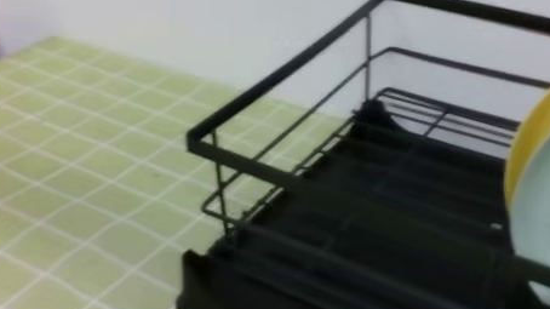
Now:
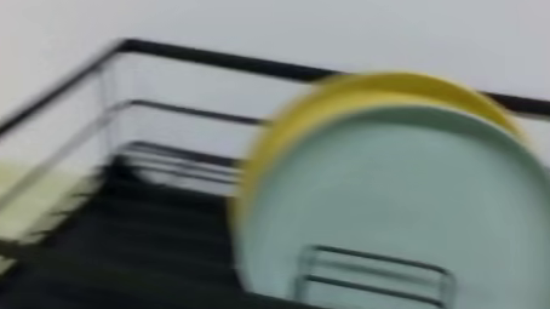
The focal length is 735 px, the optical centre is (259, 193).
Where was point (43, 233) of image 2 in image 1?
[304, 168]
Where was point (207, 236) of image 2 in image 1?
[463, 186]
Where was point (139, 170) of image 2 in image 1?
[393, 117]
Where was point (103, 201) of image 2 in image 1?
[356, 144]
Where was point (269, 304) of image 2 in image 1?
[547, 273]
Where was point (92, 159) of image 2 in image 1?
[350, 103]
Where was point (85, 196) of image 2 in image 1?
[339, 137]
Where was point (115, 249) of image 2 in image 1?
[372, 189]
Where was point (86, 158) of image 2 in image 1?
[345, 96]
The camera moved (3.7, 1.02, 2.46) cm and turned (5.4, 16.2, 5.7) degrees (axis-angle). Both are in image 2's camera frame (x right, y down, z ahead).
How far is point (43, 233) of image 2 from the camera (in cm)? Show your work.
Match in image 1: (304, 168)
Lens distortion: small
Corrected for the turn = (304, 168) rotated by (-5.4, -16.2, -5.7) degrees = (94, 244)
Disparity in x = 94 - 43 = 51 px
Pixels from centre = 94 - 259 = -165 px
Depth = (focal length * move right - pixels from centre * move ahead) / disparity = (735 * 3.7 - (-165) * 2.46) / 51 = (2719.5 - (-405.9)) / 51 = 3125.4 / 51 = 61.3 cm
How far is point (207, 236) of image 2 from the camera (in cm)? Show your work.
Match in image 1: (463, 186)
Lens distortion: small
Corrected for the turn = (463, 186) rotated by (-5.4, -16.2, -5.7) degrees = (252, 245)
Disparity in x = 252 - 207 = 45 px
Pixels from centre = 252 - 259 = -7 px
Depth = (focal length * move right - pixels from centre * move ahead) / disparity = (735 * 3.7 - (-7) * 2.46) / 45 = (2719.5 - (-17.22)) / 45 = 2736.72 / 45 = 60.8 cm
